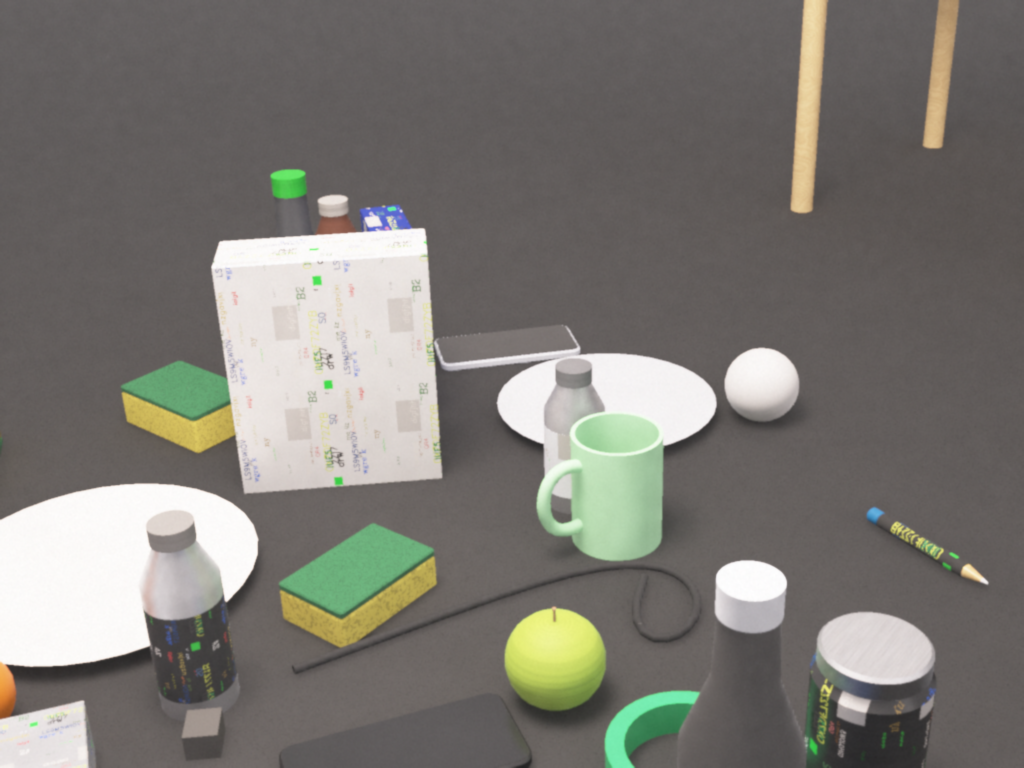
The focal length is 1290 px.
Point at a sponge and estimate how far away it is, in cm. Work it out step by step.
Pixel: (358, 585)
Edges: (297, 625), (422, 545)
Apparent size = sqrt((422 - 297)**2 + (625 - 545)**2) = 148 px
Physical size ~ 10.8 cm
Distance from the camera = focal length * physical size / apparent size = 1290 * 10.8 / 148 = 94.1 cm
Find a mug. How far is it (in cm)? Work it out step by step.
Pixel: (611, 486)
Edges: (598, 557), (601, 413)
Apparent size = sqrt((601 - 598)**2 + (557 - 413)**2) = 144 px
Physical size ~ 11.2 cm
Distance from the camera = focal length * physical size / apparent size = 1290 * 11.2 / 144 = 100.3 cm
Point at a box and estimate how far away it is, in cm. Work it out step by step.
Pixel: (329, 359)
Edges: (317, 236), (336, 486)
Apparent size = sqrt((336 - 317)**2 + (486 - 236)**2) = 251 px
Physical size ~ 21.5 cm
Distance from the camera = focal length * physical size / apparent size = 1290 * 21.5 / 251 = 110.5 cm
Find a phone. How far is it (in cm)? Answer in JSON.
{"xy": [506, 347], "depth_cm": 133.3}
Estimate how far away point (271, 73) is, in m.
2.583
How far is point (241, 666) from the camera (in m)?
0.890
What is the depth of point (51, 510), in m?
1.060
